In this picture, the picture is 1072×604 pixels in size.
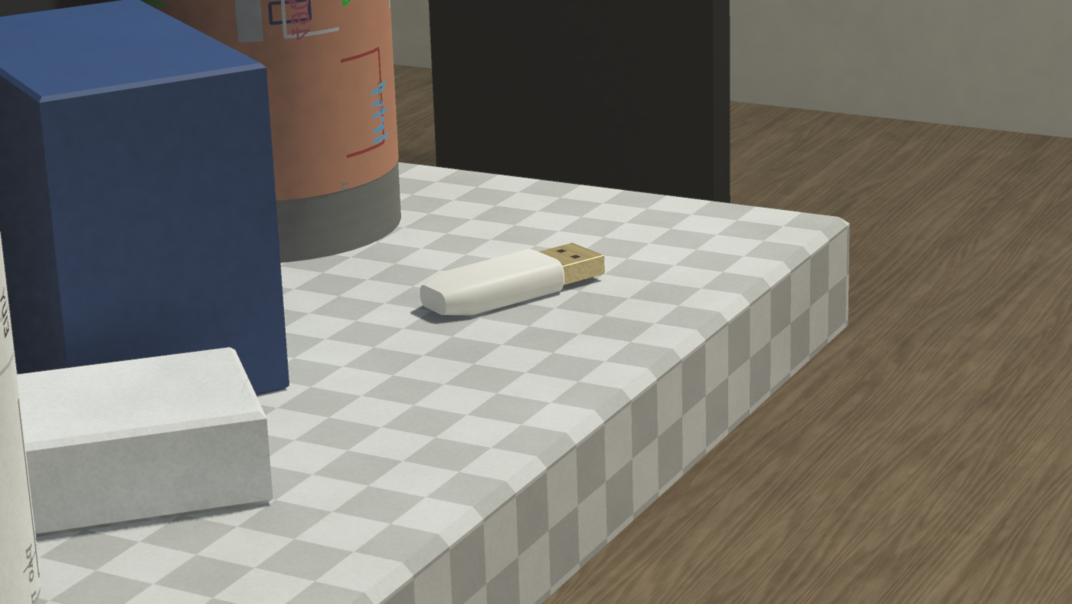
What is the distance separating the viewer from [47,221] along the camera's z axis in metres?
0.422

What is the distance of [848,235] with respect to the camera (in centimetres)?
54.8

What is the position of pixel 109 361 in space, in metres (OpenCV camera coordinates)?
(-0.081, 0.011, 0.433)

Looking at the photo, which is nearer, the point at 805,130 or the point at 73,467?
the point at 73,467

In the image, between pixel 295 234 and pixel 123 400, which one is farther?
pixel 295 234

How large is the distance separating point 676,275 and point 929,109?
318.1cm

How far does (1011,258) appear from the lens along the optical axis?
3.000 metres

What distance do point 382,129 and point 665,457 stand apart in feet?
0.385

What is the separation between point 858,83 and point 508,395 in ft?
10.773

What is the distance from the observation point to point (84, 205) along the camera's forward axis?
1.383 ft

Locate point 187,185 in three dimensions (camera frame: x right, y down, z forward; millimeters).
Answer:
(-66, -22, 430)

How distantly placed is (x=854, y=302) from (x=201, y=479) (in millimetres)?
2507

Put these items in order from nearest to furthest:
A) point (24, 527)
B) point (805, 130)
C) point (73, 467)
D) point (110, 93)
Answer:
point (24, 527) < point (73, 467) < point (110, 93) < point (805, 130)

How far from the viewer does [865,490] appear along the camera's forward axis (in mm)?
2336

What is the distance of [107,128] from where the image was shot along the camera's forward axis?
0.419 m

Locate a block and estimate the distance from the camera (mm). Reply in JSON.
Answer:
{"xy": [136, 193], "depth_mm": 426}

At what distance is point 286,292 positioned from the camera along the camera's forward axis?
50.8 centimetres

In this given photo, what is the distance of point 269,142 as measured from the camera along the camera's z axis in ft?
1.430
